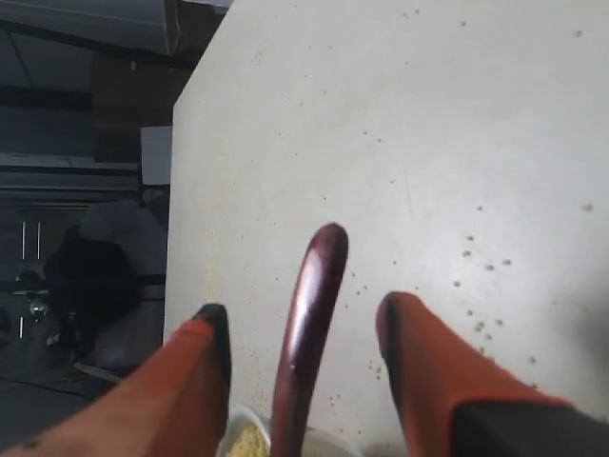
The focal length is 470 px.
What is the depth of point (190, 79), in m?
0.722
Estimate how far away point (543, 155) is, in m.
0.127
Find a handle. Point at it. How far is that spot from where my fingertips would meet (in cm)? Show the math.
Where the fingertips would meet: at (309, 340), depth ≈ 12.0 cm
Handle: at (318, 266), depth ≈ 11.6 cm
Forward = object depth - fingertip depth = 11.6 - 12.0 = -0.4 cm
Right of the fingertips ≈ 0.2 cm
Down from the fingertips ≈ -2.0 cm
Distance = sqrt(forward^2 + right^2 + down^2) = sqrt((-0.4)^2 + 0.2^2 + (-2.0)^2) = 2.0 cm
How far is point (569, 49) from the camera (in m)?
0.122
